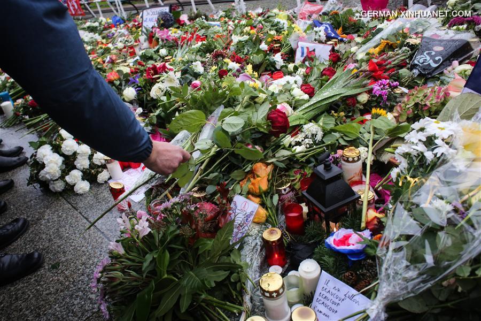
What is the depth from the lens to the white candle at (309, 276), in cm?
119.4
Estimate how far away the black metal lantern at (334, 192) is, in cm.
124.7
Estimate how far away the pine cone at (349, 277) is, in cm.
112.8
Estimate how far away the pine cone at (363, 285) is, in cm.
108.4
